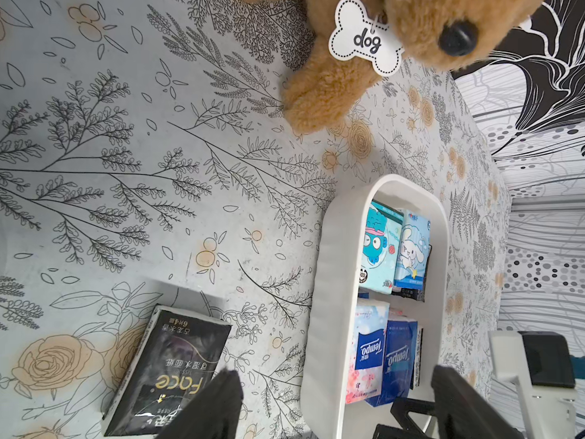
Sideways, where's the white storage box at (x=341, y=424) compared to the fingertips? 0.7 cm right, roughly.
How much approach distance remains between the fingertips and the white storage box? 5.5 cm forward.
